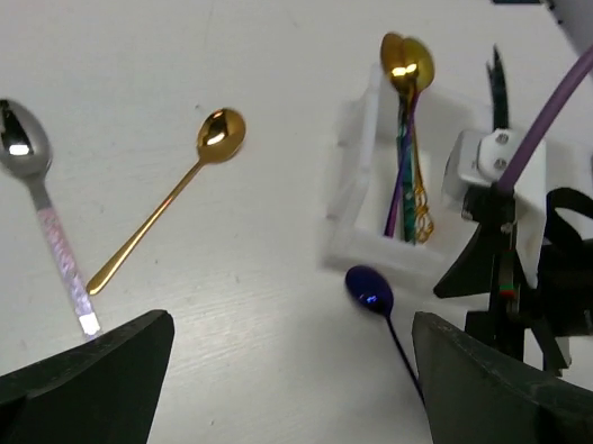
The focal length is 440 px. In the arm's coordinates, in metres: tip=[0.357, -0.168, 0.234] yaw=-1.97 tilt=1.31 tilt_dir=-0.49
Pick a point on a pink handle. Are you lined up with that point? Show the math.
Pink handle: at (23, 144)
Where the gripper would land, going straight down: (212, 400)
Gap right in the image ≈ -0.168 m
Gap up in the image ≈ 0.184 m
Image right, in the arm's axes = (cos(yaw), sin(yaw)) = (cos(-1.97), sin(-1.97)) = (-0.389, -0.921)
Image up, in the arm's axes = (-sin(yaw), cos(yaw)) = (0.921, -0.389)
Move = gap right · image right + gap up · image up = -0.168 · (-0.389, -0.921) + 0.184 · (0.921, -0.389) = (0.235, 0.083) m
New position = tip + move = (0.357, -0.168) + (0.235, 0.083) = (0.592, -0.085) m
Length of the move = √(0.235² + 0.083²) = 0.249 m
Lined up (within 0.02 m)? 0.249 ≥ 0.02, so no
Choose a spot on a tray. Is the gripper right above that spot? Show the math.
Tray: at (349, 211)
Where the gripper would land, going straight down: (212, 400)
Gap right in the image ≈ 0.092 m
Gap up in the image ≈ 0.150 m
Image right, in the arm's axes = (cos(yaw), sin(yaw)) = (cos(-1.97), sin(-1.97)) = (-0.389, -0.921)
Image up, in the arm's axes = (-sin(yaw), cos(yaw)) = (0.921, -0.389)
Move = gap right · image right + gap up · image up = 0.092 · (-0.389, -0.921) + 0.150 · (0.921, -0.389) = (0.102, -0.143) m
New position = tip + move = (0.357, -0.168) + (0.102, -0.143) = (0.459, -0.311) m
Length of the move = √(0.102² + (-0.143)²) = 0.176 m
Lined up (within 0.02 m)? 0.176 ≥ 0.02, so no
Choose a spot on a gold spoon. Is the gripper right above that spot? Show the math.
Gold spoon: at (169, 200)
Where the gripper would land, going straight down: (212, 400)
Gap right in the image ≈ -0.053 m
Gap up in the image ≈ 0.165 m
Image right, in the arm's axes = (cos(yaw), sin(yaw)) = (cos(-1.97), sin(-1.97)) = (-0.389, -0.921)
Image up, in the arm's axes = (-sin(yaw), cos(yaw)) = (0.921, -0.389)
Move = gap right · image right + gap up · image up = -0.053 · (-0.389, -0.921) + 0.165 · (0.921, -0.389) = (0.173, -0.015) m
New position = tip + move = (0.357, -0.168) + (0.173, -0.015) = (0.530, -0.183) m
Length of the move = √(0.173² + (-0.015)²) = 0.174 m
Lined up (within 0.02 m)? 0.174 ≥ 0.02, so no
